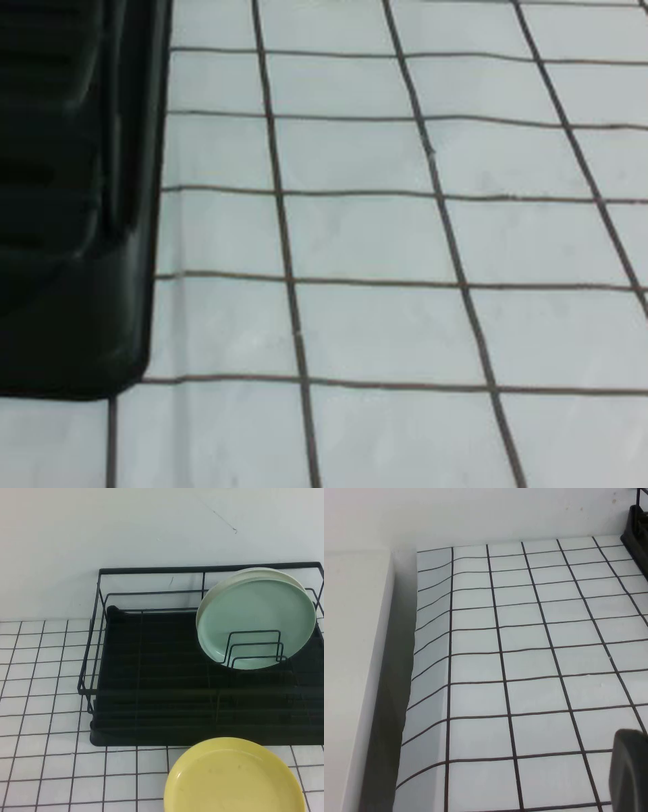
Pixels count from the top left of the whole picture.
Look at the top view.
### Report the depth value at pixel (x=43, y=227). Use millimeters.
351

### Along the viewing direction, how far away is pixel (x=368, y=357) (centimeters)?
37.8

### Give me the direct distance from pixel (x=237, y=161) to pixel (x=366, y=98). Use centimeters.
6.1

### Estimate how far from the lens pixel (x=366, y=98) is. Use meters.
0.473

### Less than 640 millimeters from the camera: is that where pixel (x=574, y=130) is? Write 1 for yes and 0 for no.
1

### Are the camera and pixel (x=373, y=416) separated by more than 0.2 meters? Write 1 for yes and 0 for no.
1

